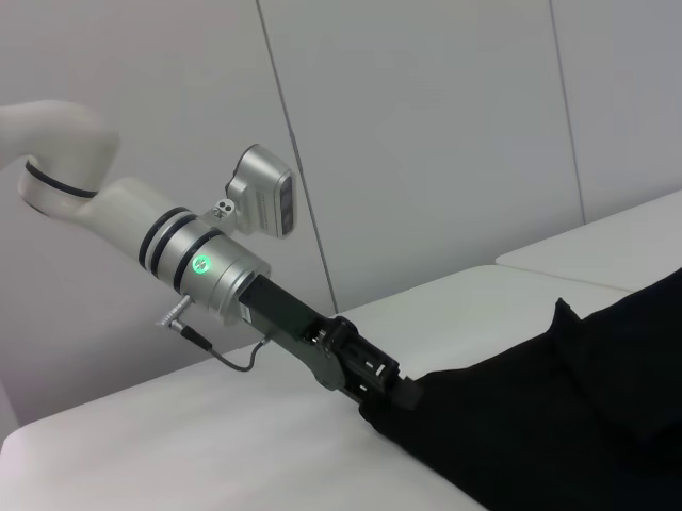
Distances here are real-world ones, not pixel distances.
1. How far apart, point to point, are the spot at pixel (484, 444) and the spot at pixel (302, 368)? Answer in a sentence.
From the spot at pixel (484, 444) to the spot at pixel (302, 368) it is 11 inches.
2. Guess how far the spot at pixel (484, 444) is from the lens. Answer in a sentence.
Along the camera's viewing axis, the spot at pixel (484, 444) is 16 inches out.
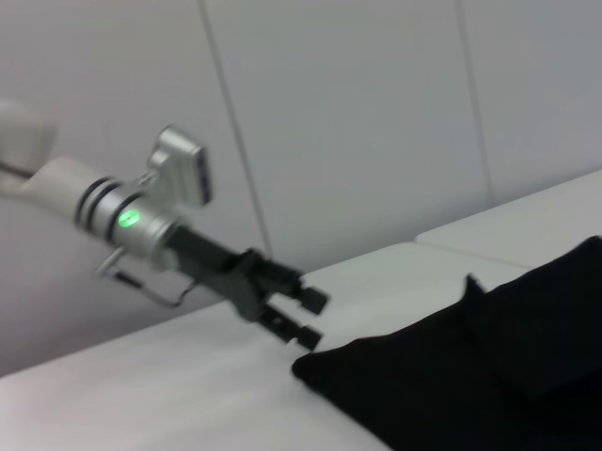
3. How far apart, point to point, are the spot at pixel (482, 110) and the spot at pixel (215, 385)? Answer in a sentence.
From the spot at pixel (482, 110) to the spot at pixel (215, 385) it is 26 inches.
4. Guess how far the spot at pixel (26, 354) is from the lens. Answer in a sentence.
Along the camera's viewing axis, the spot at pixel (26, 354) is 30 inches out.
